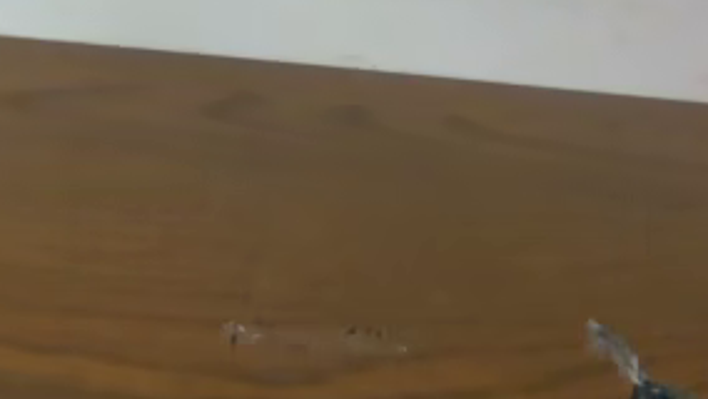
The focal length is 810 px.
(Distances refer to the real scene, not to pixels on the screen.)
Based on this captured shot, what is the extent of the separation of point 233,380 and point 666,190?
33.3 centimetres

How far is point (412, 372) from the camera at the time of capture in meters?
0.362

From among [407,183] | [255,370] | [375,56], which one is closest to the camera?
[255,370]

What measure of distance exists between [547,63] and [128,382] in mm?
444

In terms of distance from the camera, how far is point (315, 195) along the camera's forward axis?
0.469 meters

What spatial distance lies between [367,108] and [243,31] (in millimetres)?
115

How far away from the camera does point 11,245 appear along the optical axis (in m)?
0.374

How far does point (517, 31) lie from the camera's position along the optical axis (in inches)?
24.97

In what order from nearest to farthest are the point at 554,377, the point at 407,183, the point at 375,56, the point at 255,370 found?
1. the point at 255,370
2. the point at 554,377
3. the point at 407,183
4. the point at 375,56

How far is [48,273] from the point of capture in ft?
1.196

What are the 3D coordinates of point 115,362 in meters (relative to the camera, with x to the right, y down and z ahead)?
(-0.099, 0.068, 0.328)

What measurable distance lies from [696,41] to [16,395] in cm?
55.8

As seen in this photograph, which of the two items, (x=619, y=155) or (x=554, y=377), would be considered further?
(x=619, y=155)

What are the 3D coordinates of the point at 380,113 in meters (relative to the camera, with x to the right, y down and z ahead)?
(0.016, -0.060, 0.575)

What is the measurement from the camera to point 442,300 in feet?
1.342

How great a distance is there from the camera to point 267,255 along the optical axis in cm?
41.2

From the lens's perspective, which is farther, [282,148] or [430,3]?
[430,3]

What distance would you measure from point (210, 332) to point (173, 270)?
0.046m

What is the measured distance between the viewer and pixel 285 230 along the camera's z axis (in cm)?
43.4

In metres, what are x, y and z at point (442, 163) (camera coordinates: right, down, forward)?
(0.053, -0.023, 0.530)

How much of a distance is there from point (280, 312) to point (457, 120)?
0.256 meters

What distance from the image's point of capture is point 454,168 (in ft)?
1.726

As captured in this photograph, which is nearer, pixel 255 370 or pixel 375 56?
pixel 255 370
